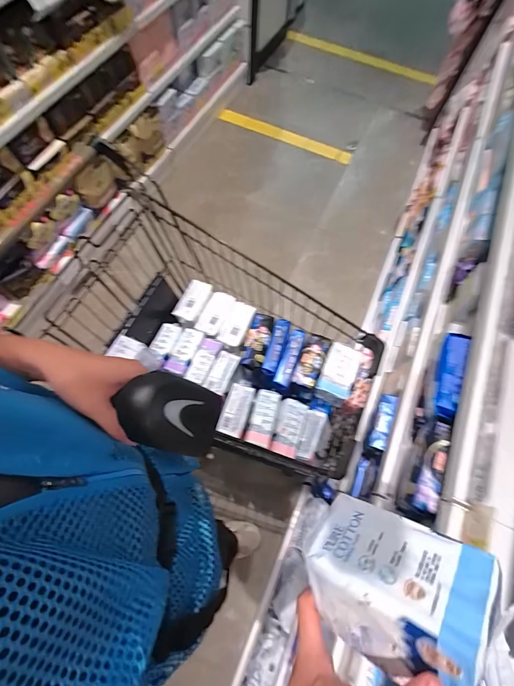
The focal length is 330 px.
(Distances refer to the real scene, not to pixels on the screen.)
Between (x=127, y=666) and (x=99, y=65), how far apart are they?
1916mm

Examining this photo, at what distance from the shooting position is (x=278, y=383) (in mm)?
783

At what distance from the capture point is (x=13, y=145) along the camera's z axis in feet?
3.824

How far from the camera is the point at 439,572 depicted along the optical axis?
223 millimetres

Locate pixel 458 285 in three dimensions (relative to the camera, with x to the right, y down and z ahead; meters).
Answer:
(0.488, -0.138, 0.792)

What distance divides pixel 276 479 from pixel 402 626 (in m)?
1.176

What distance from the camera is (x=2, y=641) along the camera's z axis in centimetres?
16.5

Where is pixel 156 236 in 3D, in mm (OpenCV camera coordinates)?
(-248, -264, 810)

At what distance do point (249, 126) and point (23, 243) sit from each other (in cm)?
191.6

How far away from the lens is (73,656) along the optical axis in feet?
0.664

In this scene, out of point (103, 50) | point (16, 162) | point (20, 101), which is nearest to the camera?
point (20, 101)

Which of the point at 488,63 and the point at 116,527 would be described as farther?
the point at 488,63

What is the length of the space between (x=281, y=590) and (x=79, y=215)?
1690mm

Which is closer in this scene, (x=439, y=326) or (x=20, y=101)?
(x=439, y=326)

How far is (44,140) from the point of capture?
4.165ft

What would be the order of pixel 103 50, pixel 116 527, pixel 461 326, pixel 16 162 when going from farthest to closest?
1. pixel 103 50
2. pixel 16 162
3. pixel 461 326
4. pixel 116 527

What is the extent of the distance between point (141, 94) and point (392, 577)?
212.9 cm

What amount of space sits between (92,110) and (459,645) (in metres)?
1.903

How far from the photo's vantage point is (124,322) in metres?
0.768

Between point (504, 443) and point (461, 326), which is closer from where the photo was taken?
point (504, 443)

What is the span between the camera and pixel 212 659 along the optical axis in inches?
44.09

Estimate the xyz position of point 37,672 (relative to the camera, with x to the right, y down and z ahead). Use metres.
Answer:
(-0.121, 0.181, 0.180)

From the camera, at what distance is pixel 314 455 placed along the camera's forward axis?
783 mm
